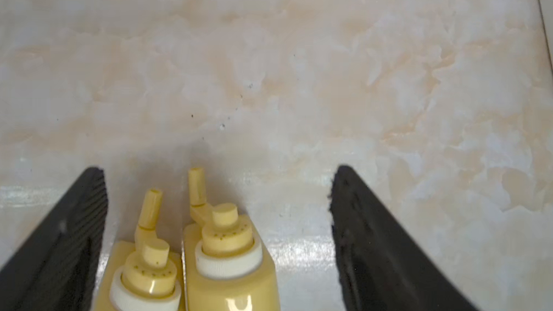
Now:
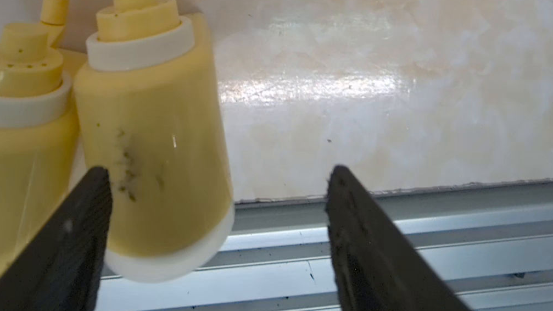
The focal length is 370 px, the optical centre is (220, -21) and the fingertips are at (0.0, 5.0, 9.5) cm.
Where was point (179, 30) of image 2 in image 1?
[256, 246]
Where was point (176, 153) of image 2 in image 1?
out of view
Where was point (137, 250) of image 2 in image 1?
out of view
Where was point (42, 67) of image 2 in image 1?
[170, 274]
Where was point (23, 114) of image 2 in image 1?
out of view
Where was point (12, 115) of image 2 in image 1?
out of view
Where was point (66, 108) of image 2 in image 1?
[180, 304]
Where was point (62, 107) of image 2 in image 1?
[179, 304]
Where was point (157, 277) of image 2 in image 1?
out of view
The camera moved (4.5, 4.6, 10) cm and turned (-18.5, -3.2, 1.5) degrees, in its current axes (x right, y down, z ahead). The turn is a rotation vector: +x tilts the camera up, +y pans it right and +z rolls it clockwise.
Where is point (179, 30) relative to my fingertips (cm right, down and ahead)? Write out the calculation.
Same point in image 1: (256, 246)
Lens distortion: small
Corrected for the turn = (256, 246) rotated by (18.5, 3.2, -1.5) degrees = (275, 94)
Parallax in x = 275 - 179 = 96 px
Pixels from centre = 275 - 220 = 55 px
Depth = (focal length * move right - pixels from centre * move ahead) / parallax = (370 * 4.5 - 55 * 10) / 96 = (1665 - 550) / 96 = 1115 / 96 = 11.6 cm
Right of the camera = (x - centre x) * depth / focal length = (179 - 220) * 11.6 / 370 = -1.3 cm
Down from the camera = (y - centre y) * depth / focal length = (30 - (-21)) * 11.6 / 370 = 1.6 cm
Offset = (right, down, depth) - fingertips = (-1.3, 1.6, 11.6) - (0.0, 5.0, 9.5) = (-1.3, -3.4, 2.1) cm
If I closed now, would that point be between the fingertips? no
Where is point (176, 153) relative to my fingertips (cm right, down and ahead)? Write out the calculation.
Same point in image 1: out of view, so can't triangulate
Depth ≈ 10.9 cm
Right of the camera ≈ -1.3 cm
Down from the camera ≈ 4.8 cm
Offset = (right, down, depth) - fingertips = (-1.3, 4.8, 10.9) - (0.0, 5.0, 9.5) = (-1.3, -0.2, 1.4) cm
If I closed now, would that point be between the fingertips? maybe
